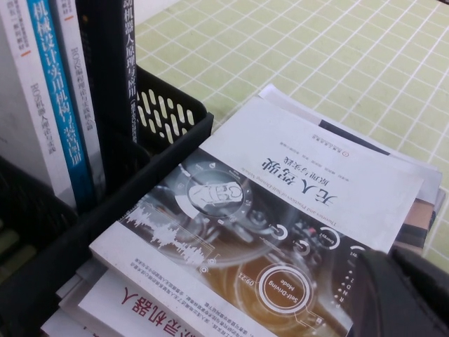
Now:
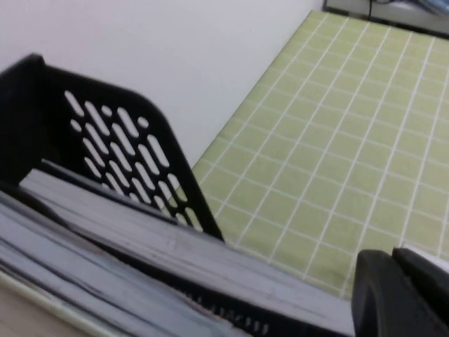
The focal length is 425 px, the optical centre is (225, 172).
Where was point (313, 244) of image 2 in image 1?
[211, 92]
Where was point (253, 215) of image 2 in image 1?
[171, 66]
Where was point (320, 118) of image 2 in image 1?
[258, 16]
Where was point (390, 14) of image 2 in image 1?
out of view
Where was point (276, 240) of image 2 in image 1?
[182, 84]
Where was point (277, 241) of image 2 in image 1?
[183, 85]
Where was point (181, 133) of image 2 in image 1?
out of view
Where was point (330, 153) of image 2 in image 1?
[255, 40]
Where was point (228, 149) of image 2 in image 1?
[168, 20]
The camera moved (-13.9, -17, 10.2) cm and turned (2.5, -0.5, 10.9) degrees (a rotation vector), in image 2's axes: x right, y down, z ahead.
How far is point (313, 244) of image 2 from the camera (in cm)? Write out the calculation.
In image 1: (211, 92)
Lens distortion: small
Without the rotation = (211, 92) rotated by (-2.5, 0.5, -10.9) degrees = (202, 115)
Disparity in y = 115 - 244 = -129 px
Pixels from centre = 115 - 172 = -57 px
Depth = (focal length · move down - pixels from centre · move ahead) / disparity = (425 · (-17) - (-57) · 10.2) / (-129) = (-7225 - (-581.4)) / (-129) = -6643.6 / (-129) = 51.5 cm
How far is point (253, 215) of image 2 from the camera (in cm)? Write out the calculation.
In image 1: (171, 66)
Lens distortion: small
Without the rotation = (171, 66) rotated by (-2.5, 0.5, -10.9) degrees = (158, 97)
Disparity in y = 97 - 215 = -118 px
Pixels from centre = 97 - 172 = -75 px
Depth = (focal length · move down - pixels from centre · move ahead) / disparity = (425 · (-17) - (-75) · 10.2) / (-118) = (-7225 - (-765)) / (-118) = -6460 / (-118) = 54.7 cm
